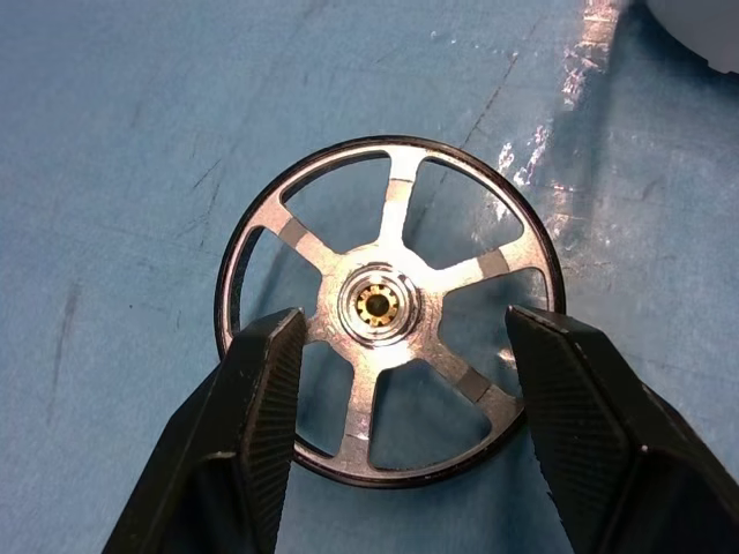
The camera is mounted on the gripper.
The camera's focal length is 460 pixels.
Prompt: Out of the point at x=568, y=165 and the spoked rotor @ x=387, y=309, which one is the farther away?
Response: My answer is the point at x=568, y=165.

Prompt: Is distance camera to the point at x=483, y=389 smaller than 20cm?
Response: Yes

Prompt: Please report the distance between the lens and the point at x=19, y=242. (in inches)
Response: Roughly 6.8in.

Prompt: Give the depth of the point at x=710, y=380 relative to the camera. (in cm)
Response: Looks like 11.1cm.

